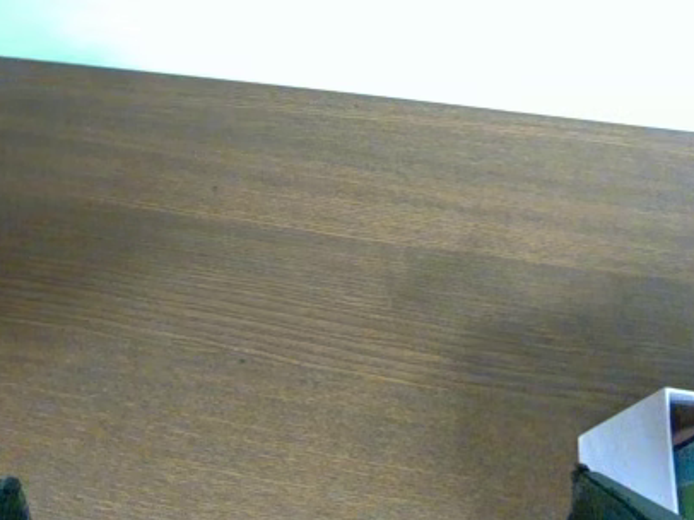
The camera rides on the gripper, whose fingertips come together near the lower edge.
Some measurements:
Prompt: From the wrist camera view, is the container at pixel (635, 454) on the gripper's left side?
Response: No

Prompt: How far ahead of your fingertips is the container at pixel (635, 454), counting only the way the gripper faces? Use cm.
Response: 14.0 cm

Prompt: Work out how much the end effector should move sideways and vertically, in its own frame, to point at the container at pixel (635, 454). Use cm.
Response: Right: 16.2 cm, down: 10.9 cm

